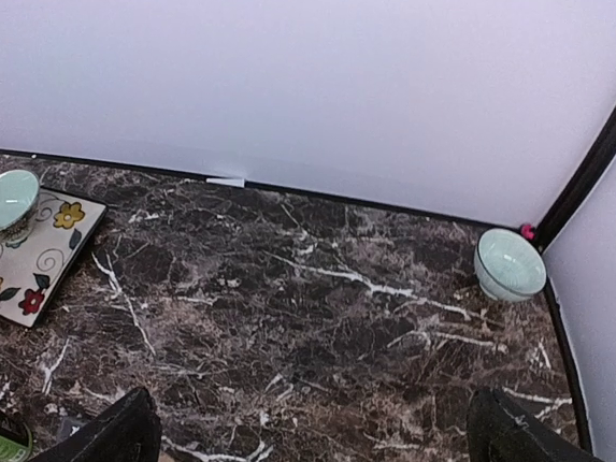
From where this photo was taken, how far away is pixel column 231, row 315? -> 40cm.
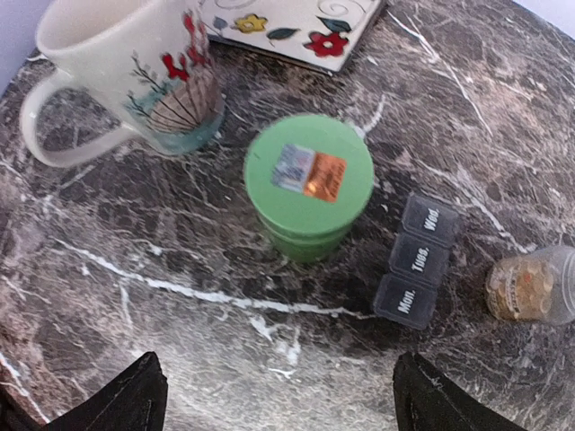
From where this photo was taken, how far away is pixel column 495, row 44? -> 25cm.
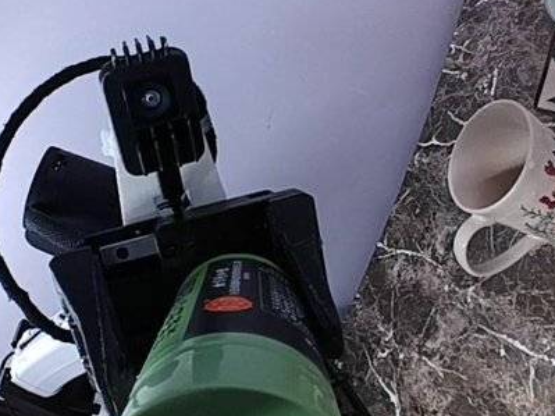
From where this photo was taken, how far away is pixel column 324, row 9? -> 67cm.
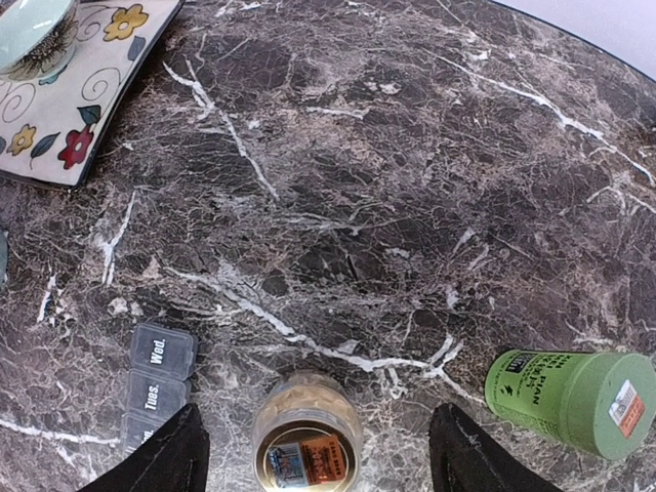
From where this photo was taken, how far away is pixel column 539, row 84? -> 26cm.
